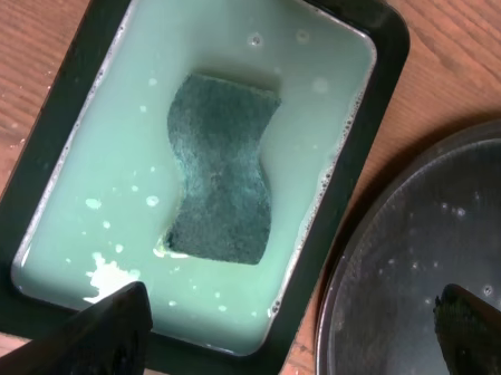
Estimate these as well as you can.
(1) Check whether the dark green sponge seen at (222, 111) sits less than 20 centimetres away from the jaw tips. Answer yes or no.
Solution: yes
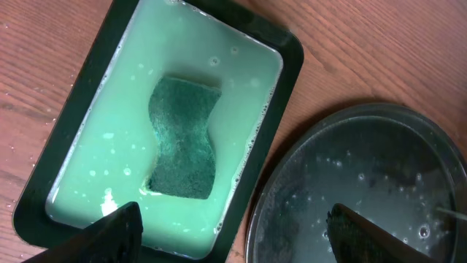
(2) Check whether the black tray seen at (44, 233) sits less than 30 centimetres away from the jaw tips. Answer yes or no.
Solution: yes
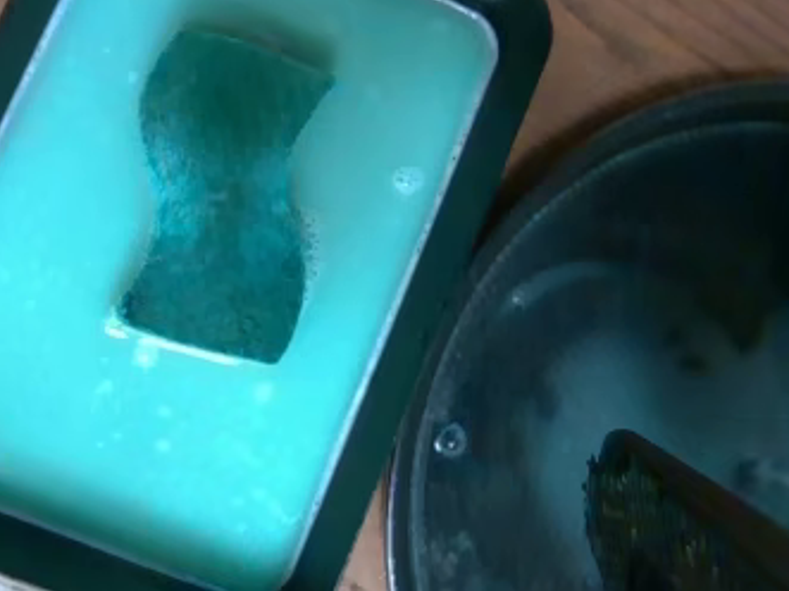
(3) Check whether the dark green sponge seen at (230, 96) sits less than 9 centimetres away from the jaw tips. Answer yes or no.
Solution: no
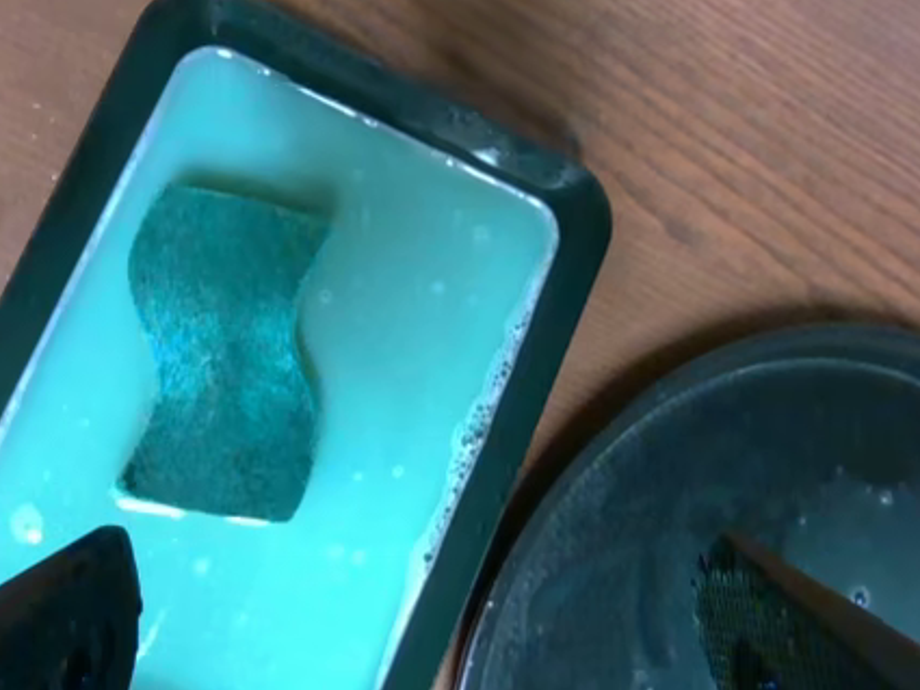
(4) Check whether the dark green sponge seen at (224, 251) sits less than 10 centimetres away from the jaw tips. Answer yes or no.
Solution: no
